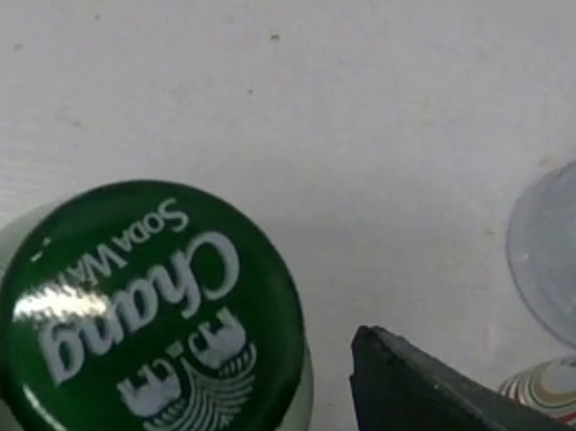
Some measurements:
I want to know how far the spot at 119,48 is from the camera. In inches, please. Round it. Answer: I'd estimate 10 in.
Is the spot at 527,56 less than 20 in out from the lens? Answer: yes
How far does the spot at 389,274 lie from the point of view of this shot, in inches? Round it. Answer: Estimated at 10 in.
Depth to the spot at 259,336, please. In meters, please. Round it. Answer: Its depth is about 0.06 m.
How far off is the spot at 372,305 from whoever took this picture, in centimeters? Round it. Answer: Roughly 25 cm from the viewpoint.
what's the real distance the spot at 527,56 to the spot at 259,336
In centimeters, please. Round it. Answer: Roughly 25 cm.
